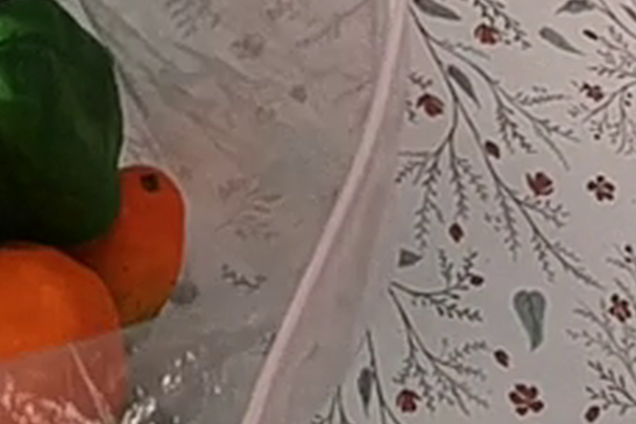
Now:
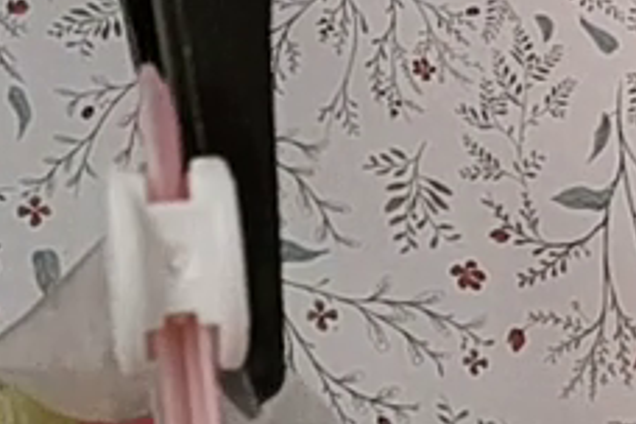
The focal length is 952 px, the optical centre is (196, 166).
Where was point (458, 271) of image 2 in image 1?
[238, 45]
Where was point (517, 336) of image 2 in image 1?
[299, 91]
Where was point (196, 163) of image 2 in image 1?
moved
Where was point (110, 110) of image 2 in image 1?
out of view
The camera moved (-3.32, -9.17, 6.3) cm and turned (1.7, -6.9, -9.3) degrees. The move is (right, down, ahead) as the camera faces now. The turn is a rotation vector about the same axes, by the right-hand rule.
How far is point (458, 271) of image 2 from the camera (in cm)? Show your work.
Match in image 1: (238, 45)
Lens distortion: too large to triangulate
Depth by eye ~ 44.8 cm
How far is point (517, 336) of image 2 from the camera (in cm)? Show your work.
Match in image 1: (299, 91)
Lens distortion: too large to triangulate
Depth by eye ~ 43.2 cm
